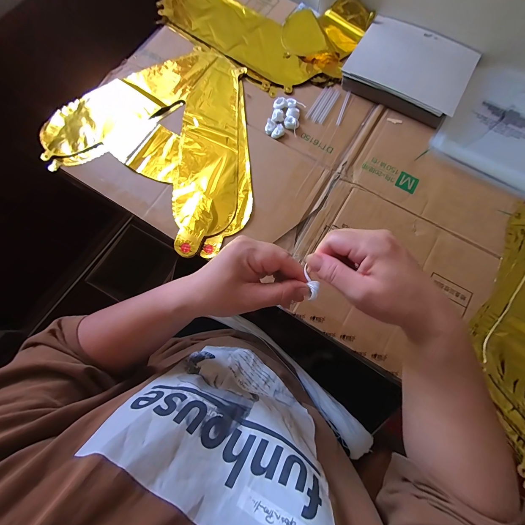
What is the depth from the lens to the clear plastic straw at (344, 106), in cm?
45.7
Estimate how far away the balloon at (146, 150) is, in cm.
44.2
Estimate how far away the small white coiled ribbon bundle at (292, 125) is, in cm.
45.2
